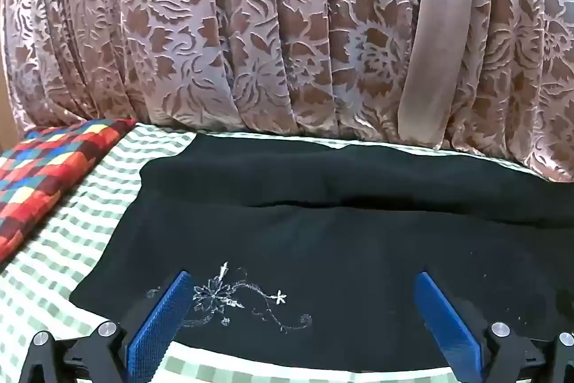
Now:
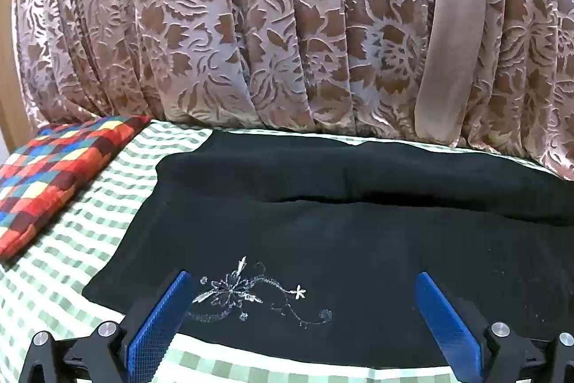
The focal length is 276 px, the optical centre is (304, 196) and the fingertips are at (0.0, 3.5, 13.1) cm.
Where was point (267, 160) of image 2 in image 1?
[250, 164]
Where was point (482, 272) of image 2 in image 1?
[464, 276]
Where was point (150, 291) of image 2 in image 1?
[135, 296]
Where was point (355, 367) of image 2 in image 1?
[336, 371]
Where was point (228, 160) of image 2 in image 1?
[211, 165]
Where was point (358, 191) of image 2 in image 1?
[340, 195]
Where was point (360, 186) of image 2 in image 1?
[341, 190]
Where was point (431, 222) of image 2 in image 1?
[413, 225]
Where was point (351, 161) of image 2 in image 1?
[333, 165]
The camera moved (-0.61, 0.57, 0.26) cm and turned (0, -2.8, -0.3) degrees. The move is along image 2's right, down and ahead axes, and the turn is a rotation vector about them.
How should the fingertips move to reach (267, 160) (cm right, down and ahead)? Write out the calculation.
In image 1: (250, 164)
Lens distortion: small
With the camera's turn undone = (250, 164) rotated by (0, 2.8, 0.3) degrees = (264, 164)
Shift in y = 164 - 160 = 4 px, too small to triangulate
Depth ≈ 34.3 cm
Right of the camera ≈ -4.7 cm
Down from the camera ≈ -4.6 cm
From the fingertips = (right, down, depth) - fingertips = (-4.7, -4.6, 34.3) - (0.0, 3.5, 13.1) = (-4.7, -8.1, 21.2) cm
If I closed now, would that point be between the fingertips? no
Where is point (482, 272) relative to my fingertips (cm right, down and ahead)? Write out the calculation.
In image 1: (464, 276)
Lens distortion: too large to triangulate
Depth ≈ 23.4 cm
Right of the camera ≈ 18.4 cm
Down from the camera ≈ 7.9 cm
From the fingertips = (right, down, depth) - fingertips = (18.4, 7.9, 23.4) - (0.0, 3.5, 13.1) = (18.4, 4.4, 10.3) cm
If I closed now, would that point be between the fingertips? no
